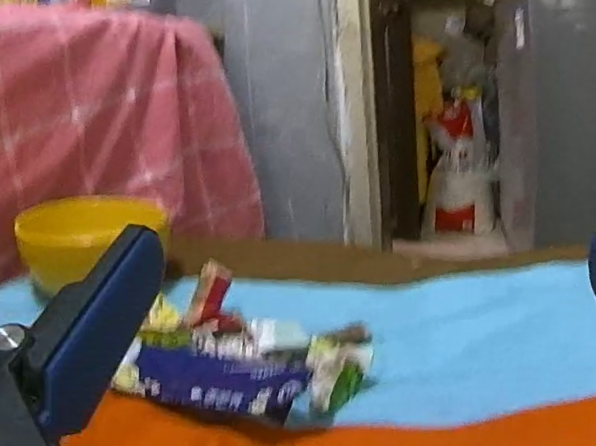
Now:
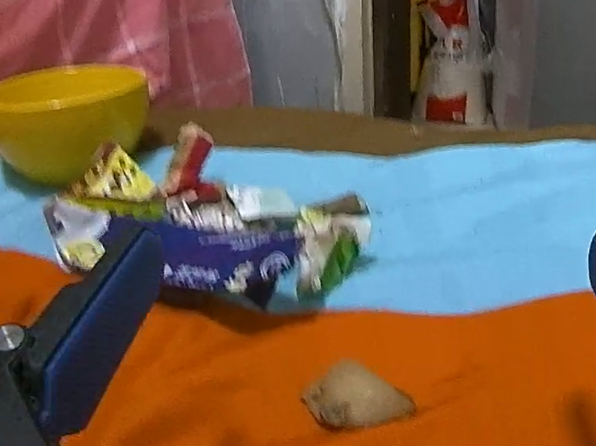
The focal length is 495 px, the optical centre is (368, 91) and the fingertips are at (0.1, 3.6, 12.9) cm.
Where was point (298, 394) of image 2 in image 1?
out of view
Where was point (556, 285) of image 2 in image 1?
[538, 398]
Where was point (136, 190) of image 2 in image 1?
[163, 321]
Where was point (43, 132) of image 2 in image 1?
[75, 264]
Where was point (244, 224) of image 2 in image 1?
[262, 355]
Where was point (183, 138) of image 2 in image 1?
[205, 275]
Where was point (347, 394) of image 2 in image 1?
out of view
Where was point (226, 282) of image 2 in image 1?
[248, 405]
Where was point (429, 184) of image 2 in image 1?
[427, 311]
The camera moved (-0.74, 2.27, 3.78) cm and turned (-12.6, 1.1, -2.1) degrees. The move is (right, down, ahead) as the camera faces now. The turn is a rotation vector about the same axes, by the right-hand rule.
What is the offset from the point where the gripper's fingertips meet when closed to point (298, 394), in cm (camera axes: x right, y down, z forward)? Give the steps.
Same point in image 1: out of view, so can't triangulate
Depth by eye ≈ 14.8 cm
Right of the camera ≈ -2.5 cm
Down from the camera ≈ 10.6 cm
Offset = (right, down, depth) - fingertips = (-2.5, 10.6, 14.8) - (0.1, 3.6, 12.9) = (-2.6, 7.0, 1.9) cm
Between the fingers? no
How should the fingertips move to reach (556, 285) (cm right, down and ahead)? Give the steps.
Same point in image 1: (538, 398)
Lens distortion: too large to triangulate
Depth by eye ≈ 18.4 cm
Right of the camera ≈ 7.8 cm
Down from the camera ≈ 8.1 cm
Offset = (right, down, depth) - fingertips = (7.8, 8.1, 18.4) - (0.1, 3.6, 12.9) = (7.7, 4.5, 5.5) cm
Between the fingers? no
